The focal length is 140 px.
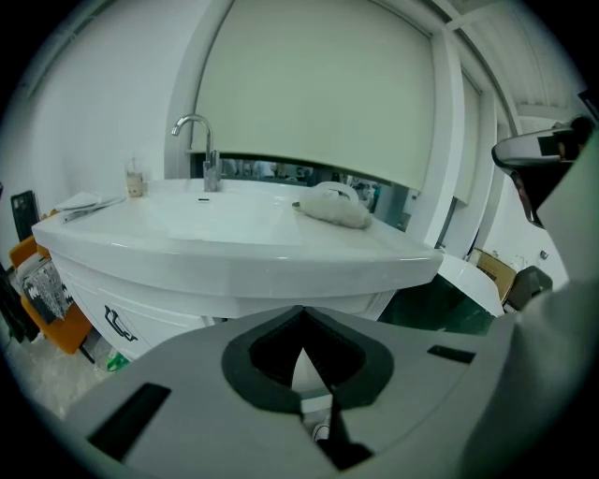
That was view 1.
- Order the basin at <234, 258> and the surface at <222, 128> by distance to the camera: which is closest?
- the basin at <234, 258>
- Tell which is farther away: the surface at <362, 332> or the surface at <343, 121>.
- the surface at <343, 121>
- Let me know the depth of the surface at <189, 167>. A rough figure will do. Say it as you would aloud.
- sixty-one centimetres
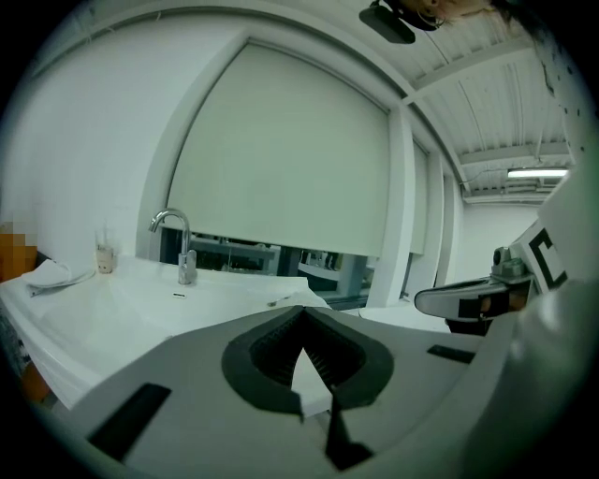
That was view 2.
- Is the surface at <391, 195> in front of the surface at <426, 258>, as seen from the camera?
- yep
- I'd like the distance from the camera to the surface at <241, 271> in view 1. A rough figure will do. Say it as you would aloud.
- twelve centimetres
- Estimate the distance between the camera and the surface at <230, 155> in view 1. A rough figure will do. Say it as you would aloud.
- sixty-six centimetres
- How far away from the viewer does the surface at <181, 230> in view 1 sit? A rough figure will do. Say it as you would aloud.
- forty-two centimetres
